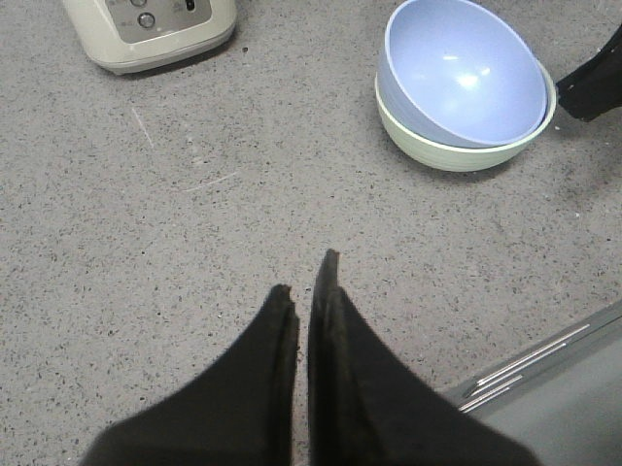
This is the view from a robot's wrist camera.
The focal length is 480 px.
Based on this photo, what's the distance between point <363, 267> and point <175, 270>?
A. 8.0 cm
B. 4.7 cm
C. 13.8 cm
C. 13.8 cm
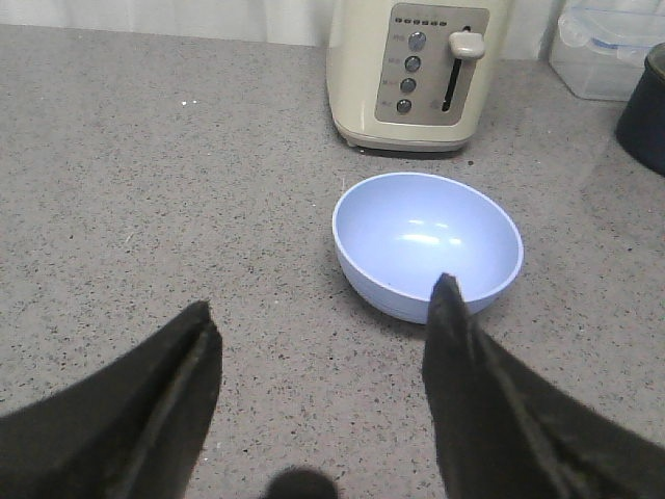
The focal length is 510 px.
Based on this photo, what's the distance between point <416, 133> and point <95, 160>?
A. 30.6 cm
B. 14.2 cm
A. 30.6 cm
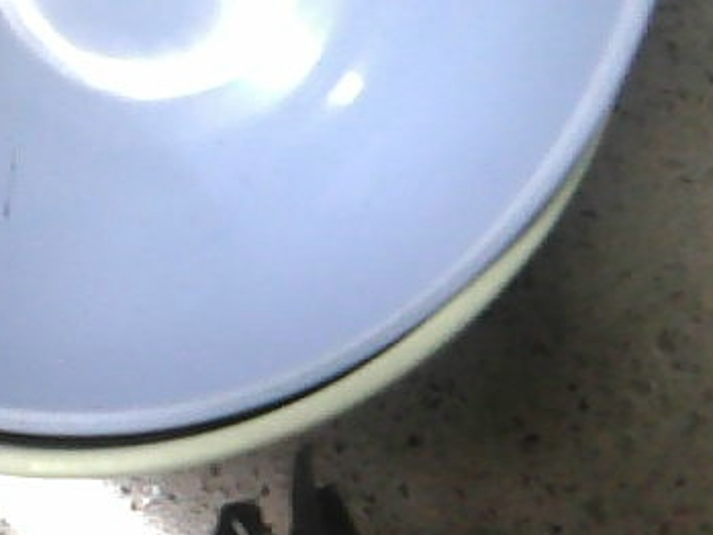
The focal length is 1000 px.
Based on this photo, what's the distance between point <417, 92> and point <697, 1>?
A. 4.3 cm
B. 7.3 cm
B. 7.3 cm
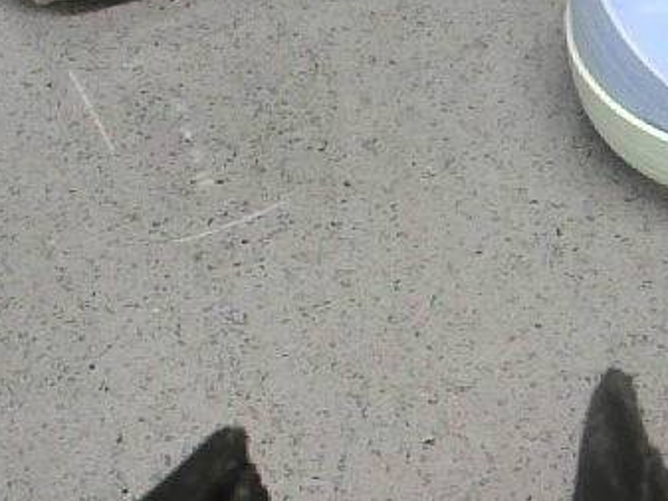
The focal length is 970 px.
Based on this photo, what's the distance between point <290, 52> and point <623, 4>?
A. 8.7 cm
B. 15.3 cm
B. 15.3 cm
